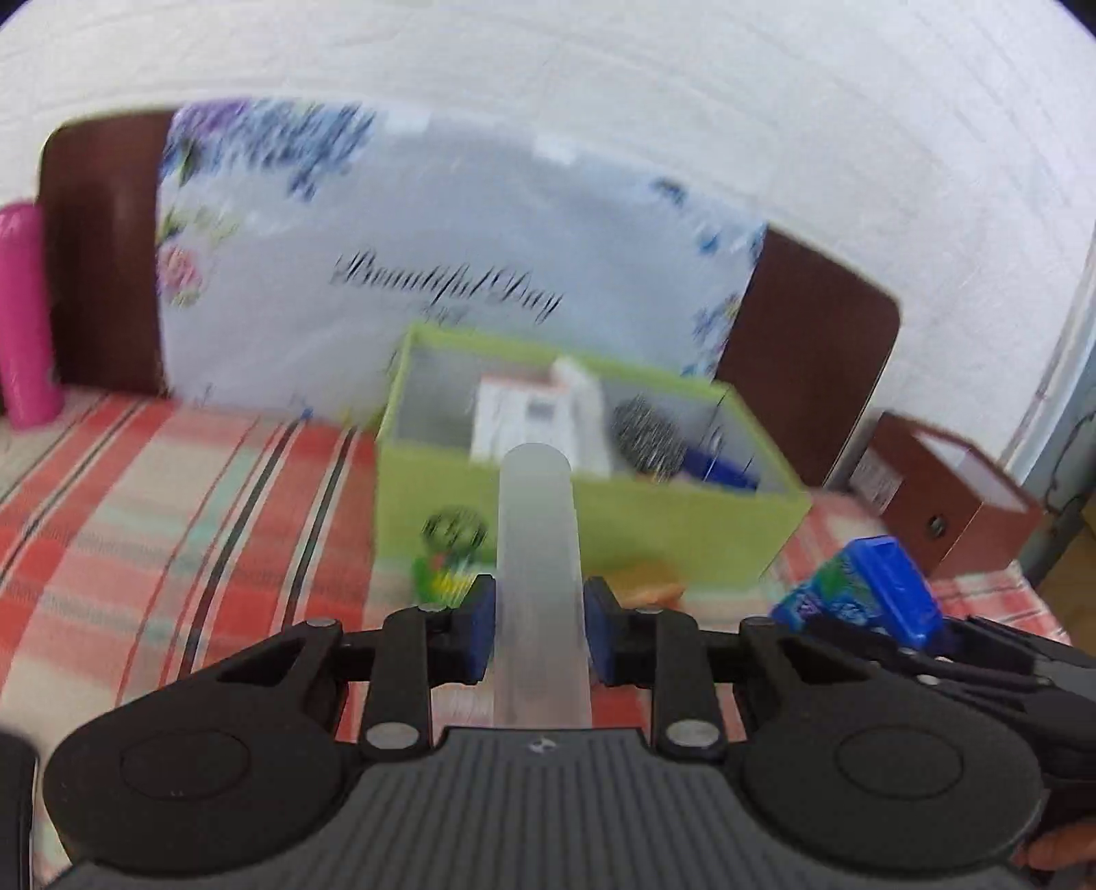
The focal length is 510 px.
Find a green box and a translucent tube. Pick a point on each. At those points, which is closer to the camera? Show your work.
Green box: pixel (720, 536), depth ≈ 31.0 cm
Translucent tube: pixel (542, 675), depth ≈ 11.9 cm
Compare the depths: 11.9 < 31.0
Closer: translucent tube
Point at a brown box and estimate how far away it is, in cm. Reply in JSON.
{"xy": [953, 508], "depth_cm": 39.3}
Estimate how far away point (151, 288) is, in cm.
30.2
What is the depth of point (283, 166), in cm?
27.8
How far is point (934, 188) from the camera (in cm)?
35.7
